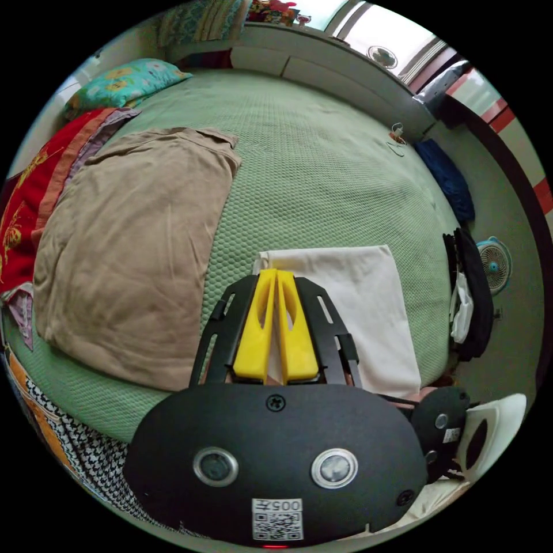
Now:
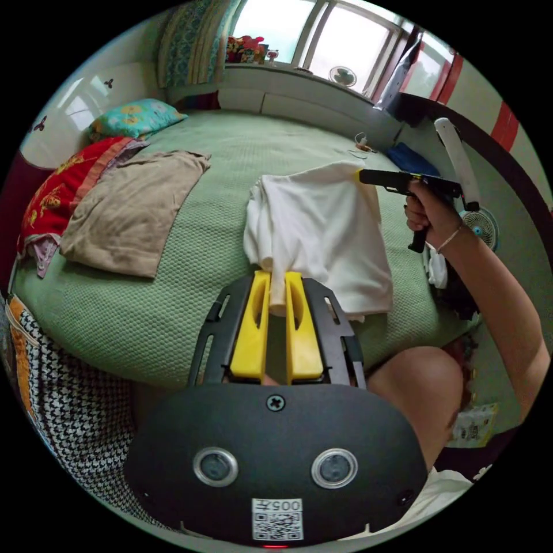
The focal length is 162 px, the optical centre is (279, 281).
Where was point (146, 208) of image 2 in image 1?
[147, 278]
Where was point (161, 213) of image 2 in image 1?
[178, 289]
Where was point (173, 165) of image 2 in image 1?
[178, 162]
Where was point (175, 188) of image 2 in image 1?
[191, 224]
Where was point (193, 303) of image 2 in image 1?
hidden
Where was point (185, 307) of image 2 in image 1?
hidden
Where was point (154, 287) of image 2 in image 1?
hidden
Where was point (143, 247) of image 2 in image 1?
[168, 355]
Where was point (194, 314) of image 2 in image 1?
hidden
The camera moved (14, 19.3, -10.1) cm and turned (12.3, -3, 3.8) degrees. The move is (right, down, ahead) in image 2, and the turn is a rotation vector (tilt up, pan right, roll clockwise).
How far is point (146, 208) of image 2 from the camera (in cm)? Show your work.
Same point in image 1: (147, 278)
Lens distortion: too large to triangulate
Depth ~ 25.2 cm
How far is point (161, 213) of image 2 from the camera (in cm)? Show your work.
Same point in image 1: (178, 289)
Lens distortion: too large to triangulate
Depth ~ 26.5 cm
